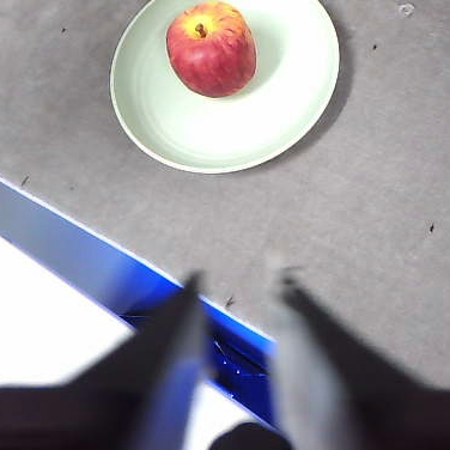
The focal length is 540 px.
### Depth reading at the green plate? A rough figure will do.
Approx. 46 centimetres.

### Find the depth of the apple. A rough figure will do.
Approx. 41 centimetres.

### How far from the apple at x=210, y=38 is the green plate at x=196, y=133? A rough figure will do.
Approx. 9 centimetres.

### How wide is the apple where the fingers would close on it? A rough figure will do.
Approx. 7 centimetres.

